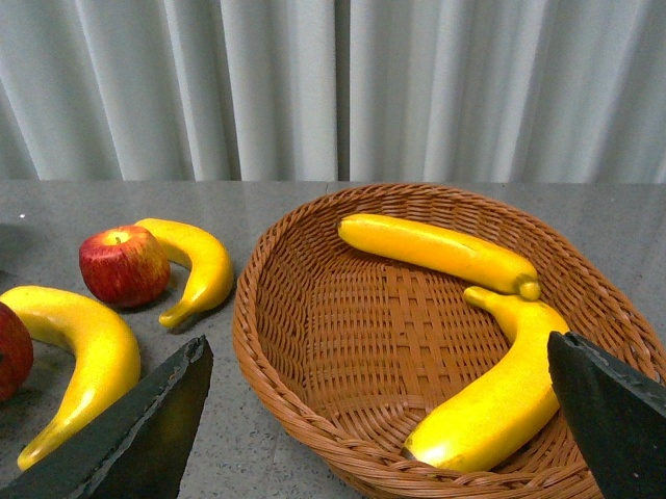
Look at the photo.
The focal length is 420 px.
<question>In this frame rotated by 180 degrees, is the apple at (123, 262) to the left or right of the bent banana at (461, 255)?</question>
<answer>right</answer>
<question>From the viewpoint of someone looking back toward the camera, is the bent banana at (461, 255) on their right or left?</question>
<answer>left</answer>
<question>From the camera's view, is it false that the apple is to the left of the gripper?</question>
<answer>no</answer>
